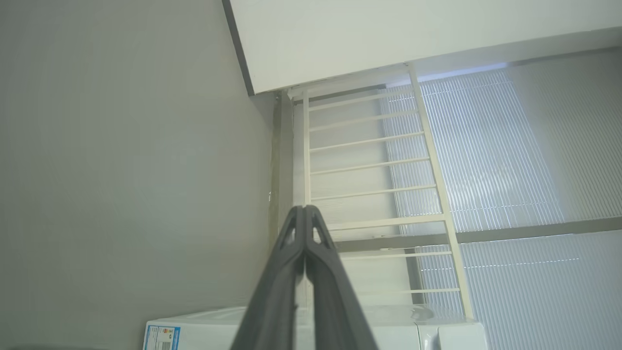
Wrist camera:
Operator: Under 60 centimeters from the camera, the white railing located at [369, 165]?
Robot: No
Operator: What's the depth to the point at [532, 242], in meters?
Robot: 1.067
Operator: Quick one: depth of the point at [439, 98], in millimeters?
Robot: 1403
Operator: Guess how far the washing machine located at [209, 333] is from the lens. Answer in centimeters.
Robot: 53.2
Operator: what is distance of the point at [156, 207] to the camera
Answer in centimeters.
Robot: 66.5
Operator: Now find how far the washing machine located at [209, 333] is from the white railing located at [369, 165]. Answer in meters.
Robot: 1.030
